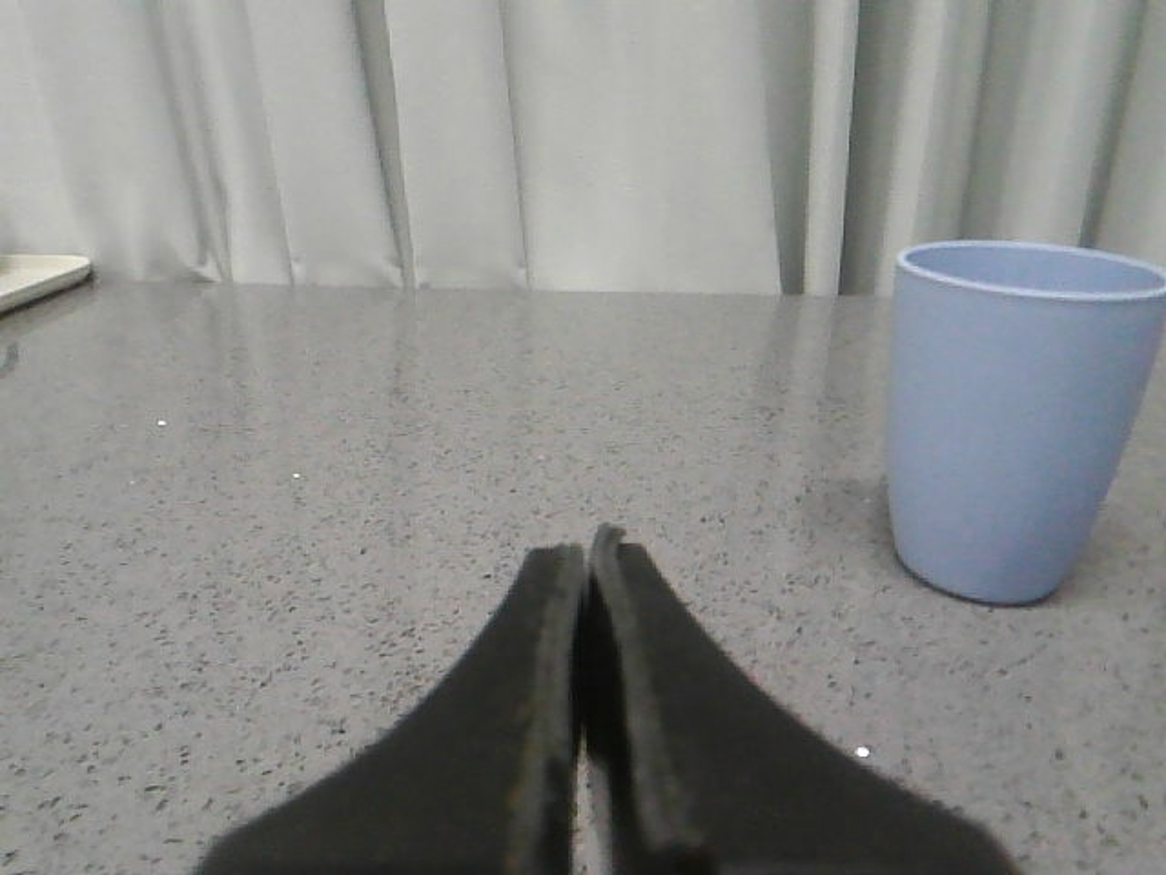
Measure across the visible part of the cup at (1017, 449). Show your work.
Actual size ≈ 12.2 cm
Edge pixels: (1006, 602), (1034, 244)
Apparent size = sqrt((1034 - 1006)^2 + (602 - 244)^2) = 359 px
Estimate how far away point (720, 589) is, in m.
0.299
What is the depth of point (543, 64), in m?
0.650
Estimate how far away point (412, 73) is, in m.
0.623
